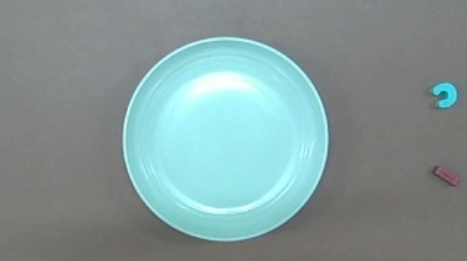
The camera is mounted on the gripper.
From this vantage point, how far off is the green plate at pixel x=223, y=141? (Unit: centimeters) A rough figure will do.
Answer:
57
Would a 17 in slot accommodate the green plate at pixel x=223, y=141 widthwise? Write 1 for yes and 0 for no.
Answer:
1
